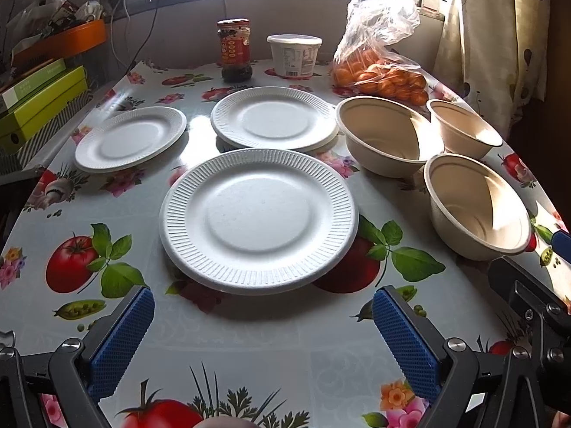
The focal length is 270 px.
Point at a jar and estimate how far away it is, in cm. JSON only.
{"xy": [234, 32], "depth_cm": 43.3}
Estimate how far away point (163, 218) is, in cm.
22.4
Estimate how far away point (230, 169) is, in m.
0.281
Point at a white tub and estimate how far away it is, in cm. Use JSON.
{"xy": [295, 53], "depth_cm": 47.4}
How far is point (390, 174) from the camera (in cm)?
25.2
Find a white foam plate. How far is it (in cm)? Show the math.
Location: (254, 221)
Edges: (160, 221), (357, 221)
Apparent span = 357 − 160 = 197 px
Real span ≈ 16.9 cm
Distance = focal length × real span ÷ apparent span = 270 × 16.9 ÷ 197 = 23.2 cm
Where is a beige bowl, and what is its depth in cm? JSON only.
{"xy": [391, 139], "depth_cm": 30.6}
